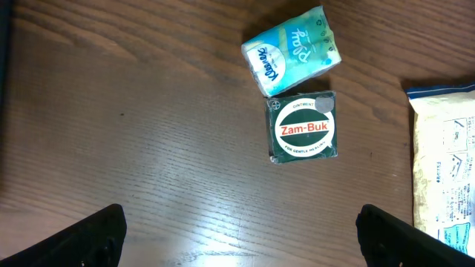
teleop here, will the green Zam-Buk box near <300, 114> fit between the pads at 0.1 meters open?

Yes

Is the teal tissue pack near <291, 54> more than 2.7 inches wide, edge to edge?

No

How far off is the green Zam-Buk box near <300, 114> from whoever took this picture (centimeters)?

22.2

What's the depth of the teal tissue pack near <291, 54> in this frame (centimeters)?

20.2

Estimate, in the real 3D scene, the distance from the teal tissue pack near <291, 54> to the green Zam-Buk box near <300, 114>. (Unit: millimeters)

54

